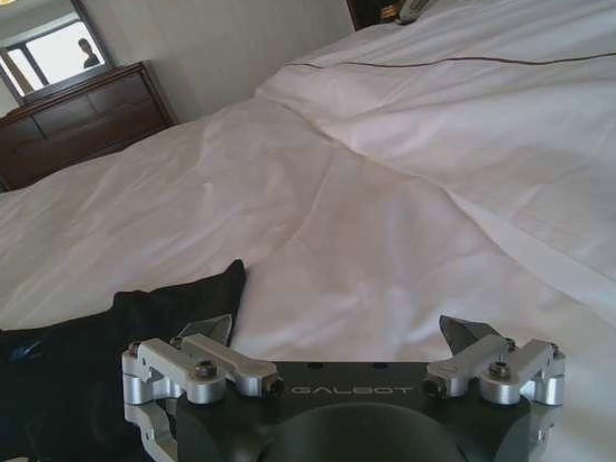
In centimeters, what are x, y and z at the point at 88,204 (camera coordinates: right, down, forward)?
(-46.5, -5.6, 93.4)

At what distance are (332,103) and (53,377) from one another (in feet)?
2.161

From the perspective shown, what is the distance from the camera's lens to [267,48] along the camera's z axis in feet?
11.037

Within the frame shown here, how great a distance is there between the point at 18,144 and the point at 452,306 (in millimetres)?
3177

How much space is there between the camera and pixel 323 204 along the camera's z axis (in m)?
0.500

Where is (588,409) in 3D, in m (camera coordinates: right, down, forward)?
(0.140, 0.090, 0.217)

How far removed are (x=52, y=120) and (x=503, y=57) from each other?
2.966 meters

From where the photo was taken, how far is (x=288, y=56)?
3.402 meters

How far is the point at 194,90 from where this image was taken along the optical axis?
335.2 centimetres

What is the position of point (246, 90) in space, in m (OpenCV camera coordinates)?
(-0.483, -1.105, 3.434)

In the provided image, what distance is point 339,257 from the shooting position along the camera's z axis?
39.6 centimetres

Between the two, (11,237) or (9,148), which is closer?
(11,237)

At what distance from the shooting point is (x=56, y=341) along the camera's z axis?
467mm

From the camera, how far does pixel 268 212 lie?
21.91 inches

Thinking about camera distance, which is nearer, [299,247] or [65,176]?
[299,247]

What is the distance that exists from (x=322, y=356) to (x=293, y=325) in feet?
0.142

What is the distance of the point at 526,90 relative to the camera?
37.6cm

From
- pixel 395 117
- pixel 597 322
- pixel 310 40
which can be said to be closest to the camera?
pixel 597 322

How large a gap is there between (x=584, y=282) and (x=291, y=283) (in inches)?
8.85

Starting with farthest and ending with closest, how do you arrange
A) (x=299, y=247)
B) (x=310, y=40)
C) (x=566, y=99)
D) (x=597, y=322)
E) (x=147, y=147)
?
(x=310, y=40), (x=147, y=147), (x=299, y=247), (x=566, y=99), (x=597, y=322)

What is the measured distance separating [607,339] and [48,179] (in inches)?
58.56

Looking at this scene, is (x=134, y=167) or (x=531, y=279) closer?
(x=531, y=279)

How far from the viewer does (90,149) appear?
9.423ft
